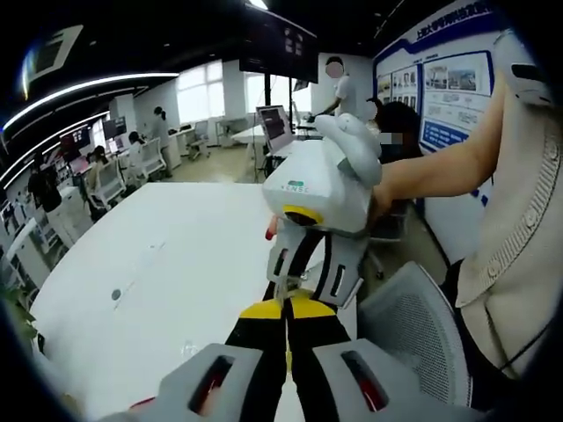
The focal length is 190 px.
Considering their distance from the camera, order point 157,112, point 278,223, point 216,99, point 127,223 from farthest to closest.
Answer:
1. point 216,99
2. point 157,112
3. point 127,223
4. point 278,223

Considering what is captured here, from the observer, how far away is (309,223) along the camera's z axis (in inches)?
4.86

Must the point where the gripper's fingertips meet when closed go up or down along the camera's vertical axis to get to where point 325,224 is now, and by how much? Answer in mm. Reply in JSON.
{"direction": "up", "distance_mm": 42}

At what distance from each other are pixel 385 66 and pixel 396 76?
0.610 meters

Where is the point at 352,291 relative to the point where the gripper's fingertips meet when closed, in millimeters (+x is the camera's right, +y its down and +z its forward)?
(56, 13, 6)

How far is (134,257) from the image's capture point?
0.446m

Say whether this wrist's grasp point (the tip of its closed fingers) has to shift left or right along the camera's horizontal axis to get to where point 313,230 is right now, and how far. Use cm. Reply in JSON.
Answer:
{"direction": "right", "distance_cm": 2.8}

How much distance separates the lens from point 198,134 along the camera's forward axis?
4.211 meters

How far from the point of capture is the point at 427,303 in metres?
0.195

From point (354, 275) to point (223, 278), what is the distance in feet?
1.181

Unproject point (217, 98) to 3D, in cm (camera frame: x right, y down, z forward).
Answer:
(-183.1, -309.6, 417.5)

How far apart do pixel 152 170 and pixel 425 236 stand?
3865mm

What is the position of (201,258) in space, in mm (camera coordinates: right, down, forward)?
(-230, 128, 466)

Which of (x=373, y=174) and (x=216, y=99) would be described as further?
(x=216, y=99)

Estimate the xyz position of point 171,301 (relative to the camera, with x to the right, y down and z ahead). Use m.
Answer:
(-0.266, 0.210, 0.340)

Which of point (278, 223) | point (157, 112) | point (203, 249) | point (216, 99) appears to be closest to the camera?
point (278, 223)

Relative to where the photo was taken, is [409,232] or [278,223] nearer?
[278,223]

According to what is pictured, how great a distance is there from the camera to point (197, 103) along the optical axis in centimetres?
425.6

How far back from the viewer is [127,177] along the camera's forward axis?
2364mm

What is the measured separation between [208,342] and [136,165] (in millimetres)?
3065

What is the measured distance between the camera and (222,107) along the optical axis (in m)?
4.314

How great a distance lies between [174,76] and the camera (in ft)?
12.188

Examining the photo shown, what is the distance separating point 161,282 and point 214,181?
2.688m

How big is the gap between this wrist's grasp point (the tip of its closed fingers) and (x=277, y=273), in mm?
48

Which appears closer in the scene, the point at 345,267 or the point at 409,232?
the point at 345,267

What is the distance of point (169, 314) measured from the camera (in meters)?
0.309

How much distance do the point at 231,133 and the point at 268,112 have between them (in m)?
4.246
